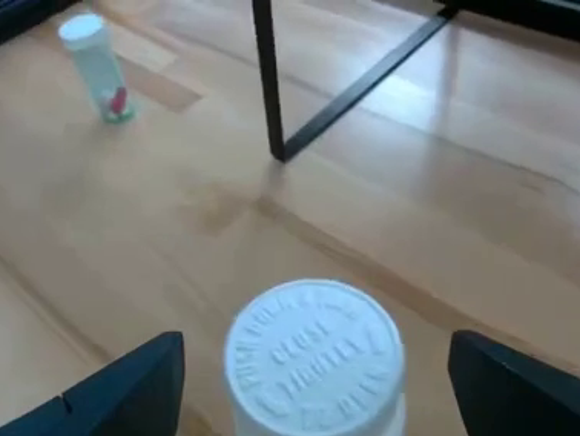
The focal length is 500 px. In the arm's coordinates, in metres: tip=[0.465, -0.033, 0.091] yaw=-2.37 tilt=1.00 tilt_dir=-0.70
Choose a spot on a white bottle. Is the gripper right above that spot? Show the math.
White bottle: at (316, 392)
Spot straight below the gripper: (332, 372)
Error right in the picture ≈ -0.003 m
Error up in the picture ≈ -0.005 m
Picture right, in the arm's axes = (cos(yaw), sin(yaw)) = (cos(-2.37), sin(-2.37)) = (-0.717, -0.697)
Picture up, in the arm's axes = (-sin(yaw), cos(yaw)) = (0.697, -0.717)
Move = error right × picture right + error up × picture up = -0.003 × (-0.717, -0.697) + (-0.005) × (0.697, -0.717) = (-0.001, 0.006) m
Target = tip + move = (0.465, -0.033) + (-0.001, 0.006) = (0.464, -0.027) m
Distance to move = √((-0.001)² + 0.006²) = 0.006 m
Lined up (within 0.02 m)? 0.006 < 0.02, so yes
